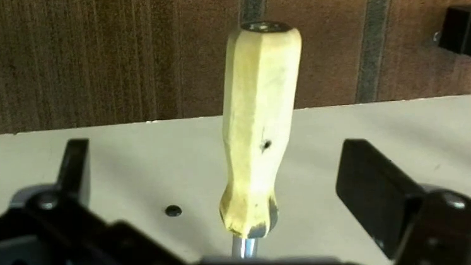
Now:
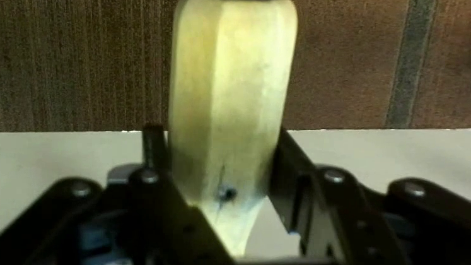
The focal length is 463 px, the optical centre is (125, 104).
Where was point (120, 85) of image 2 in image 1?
[117, 84]
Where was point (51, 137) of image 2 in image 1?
[91, 131]
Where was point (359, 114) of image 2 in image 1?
[332, 94]
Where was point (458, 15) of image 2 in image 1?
[411, 1]
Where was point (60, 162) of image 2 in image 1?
[104, 149]
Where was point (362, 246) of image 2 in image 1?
on the gripper
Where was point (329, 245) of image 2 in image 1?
on the gripper
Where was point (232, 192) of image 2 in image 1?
[271, 143]
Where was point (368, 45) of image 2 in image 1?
[336, 32]
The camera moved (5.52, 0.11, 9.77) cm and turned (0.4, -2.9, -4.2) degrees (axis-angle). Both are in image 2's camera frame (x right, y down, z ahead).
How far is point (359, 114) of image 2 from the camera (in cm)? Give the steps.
Same point in image 1: (332, 94)
Lens distortion: small
Without the rotation = (332, 94) rotated by (-0.4, 2.9, 4.2) degrees = (361, 113)
Parallax in x = 361 − 359 = 2 px, too small to triangulate
Estimated depth ≈ 111.7 cm
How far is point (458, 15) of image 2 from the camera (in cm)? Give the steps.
Same point in image 1: (411, 1)
Lens distortion: small
Without the rotation = (411, 1) rotated by (-0.4, 2.9, 4.2) degrees = (451, 24)
Parallax in y = 24 − 15 = 9 px, too small to triangulate
Estimated depth ≈ 103.0 cm
